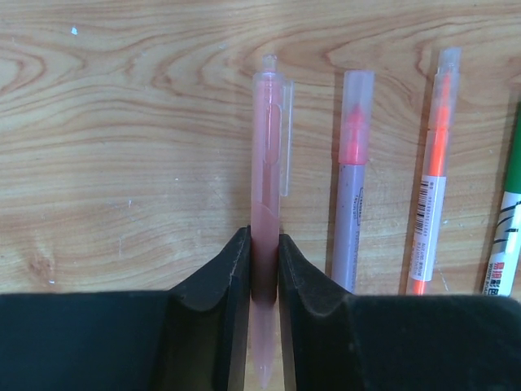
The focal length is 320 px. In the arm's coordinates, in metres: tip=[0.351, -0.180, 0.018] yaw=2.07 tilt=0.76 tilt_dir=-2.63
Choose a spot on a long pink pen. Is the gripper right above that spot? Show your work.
Long pink pen: pixel (272, 89)
Spot straight below the gripper: (263, 237)
Error right in the image ≈ 0.003 m
Error up in the image ≈ 0.060 m
Image right, in the arm's axes = (cos(yaw), sin(yaw)) = (cos(2.07), sin(2.07)) = (-0.479, 0.878)
Image up, in the arm's axes = (-sin(yaw), cos(yaw)) = (-0.878, -0.479)
Move = error right × image right + error up × image up = 0.003 × (-0.479, 0.878) + 0.060 × (-0.878, -0.479) = (-0.054, -0.026) m
Target = tip + move = (0.351, -0.180) + (-0.054, -0.026) = (0.297, -0.206) m
Distance to move = √((-0.054)² + (-0.026)²) = 0.060 m
Lined up (within 0.02 m)? 0.060 ≥ 0.02, so no
